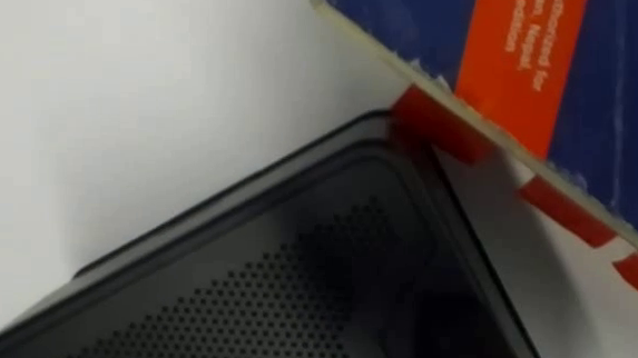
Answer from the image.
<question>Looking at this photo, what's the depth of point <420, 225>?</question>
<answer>17.7 centimetres</answer>
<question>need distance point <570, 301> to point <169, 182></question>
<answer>12.3 centimetres</answer>
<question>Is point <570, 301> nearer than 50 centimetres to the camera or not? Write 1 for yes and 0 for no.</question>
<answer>1</answer>
